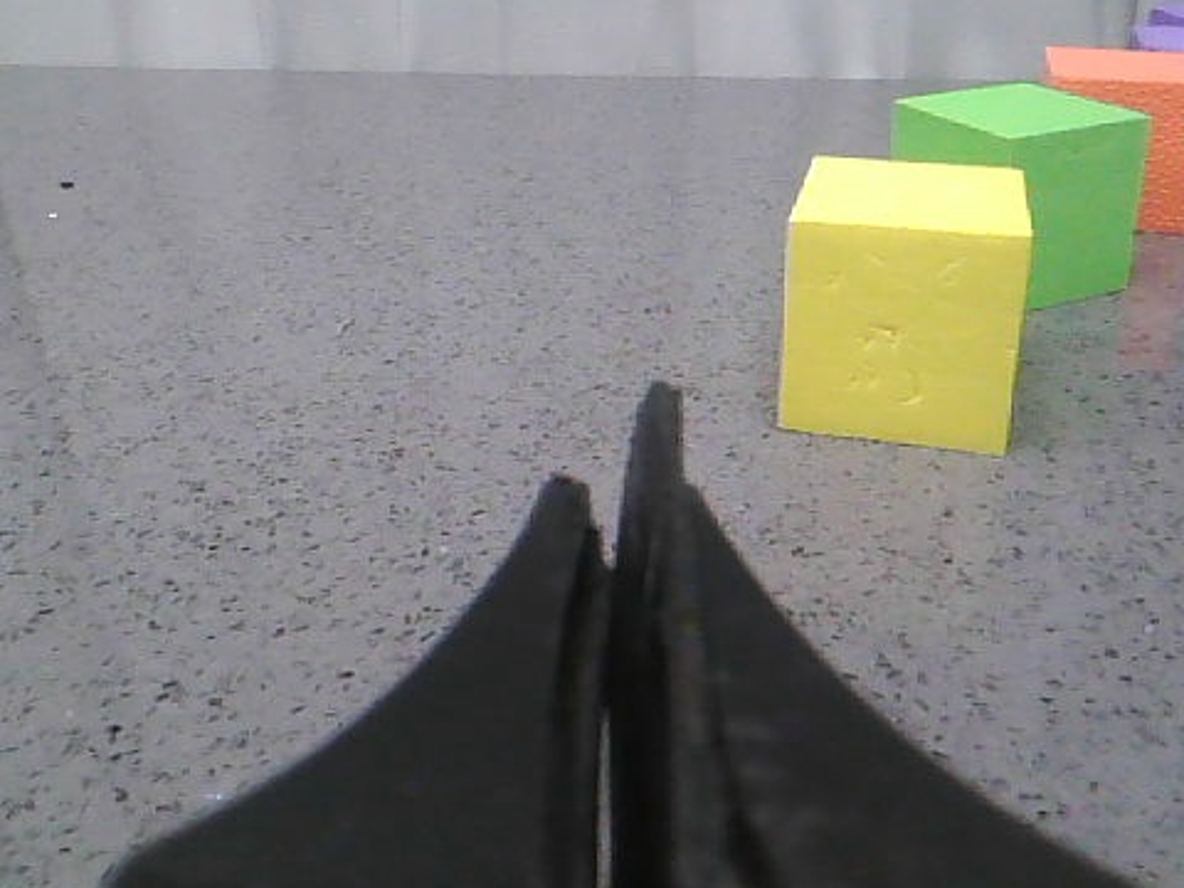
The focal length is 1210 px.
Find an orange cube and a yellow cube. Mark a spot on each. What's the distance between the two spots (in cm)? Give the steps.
Orange cube: pixel (1170, 87), depth ~ 45.7 cm
Yellow cube: pixel (908, 260), depth ~ 30.6 cm
Offset in the image plane ~ 14.9 cm
Depth offset = 45.7 - 30.6 = 15.1 cm
Distance = sqrt(offset in the image plane**2 + depth offset**2) = sqrt(14.9**2 + 15.1**2) = 21.2 cm
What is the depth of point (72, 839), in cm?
20.5
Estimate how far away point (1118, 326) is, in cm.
39.6
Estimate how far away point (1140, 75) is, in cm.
46.8
